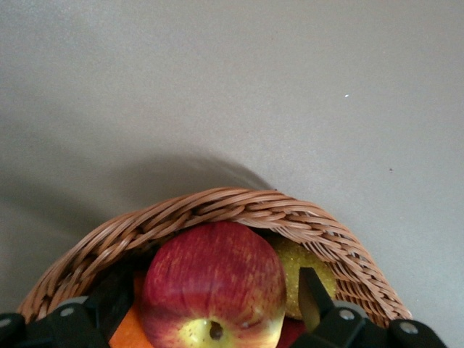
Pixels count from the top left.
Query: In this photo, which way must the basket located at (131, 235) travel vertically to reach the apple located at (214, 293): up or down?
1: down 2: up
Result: 1
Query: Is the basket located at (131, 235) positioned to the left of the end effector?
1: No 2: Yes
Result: 2
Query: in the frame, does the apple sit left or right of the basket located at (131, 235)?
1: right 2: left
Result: 1
